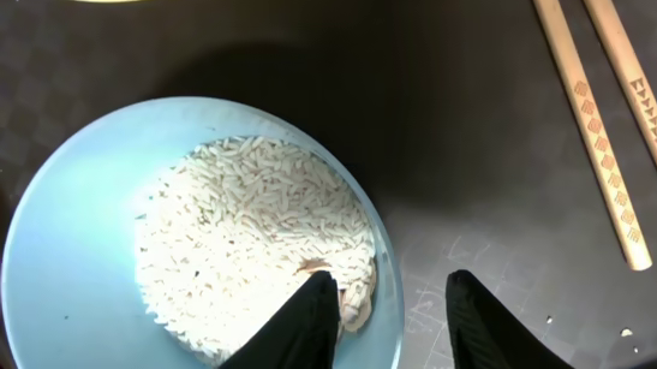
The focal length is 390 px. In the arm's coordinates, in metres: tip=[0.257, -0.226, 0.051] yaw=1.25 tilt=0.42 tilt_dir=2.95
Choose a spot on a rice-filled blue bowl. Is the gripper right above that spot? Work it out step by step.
Rice-filled blue bowl: at (72, 236)
Going straight down, the gripper lands at: (393, 233)
Offset right in the picture ≈ -0.108 m
Offset up in the picture ≈ 0.003 m
Picture right, in the arm's axes = (cos(yaw), sin(yaw)) = (cos(1.25), sin(1.25)) = (0.315, 0.949)
Picture up, in the arm's axes = (-sin(yaw), cos(yaw)) = (-0.949, 0.315)
Move = offset right * picture right + offset up * picture up = -0.108 * (0.315, 0.949) + 0.003 * (-0.949, 0.315) = (-0.037, -0.102) m
New position = tip + move = (0.257, -0.226) + (-0.037, -0.102) = (0.220, -0.328) m
Length of the move = sqrt((-0.037)^2 + (-0.102)^2) = 0.109 m
Lined up (within 0.02 m)? 0.109 >= 0.02, so no
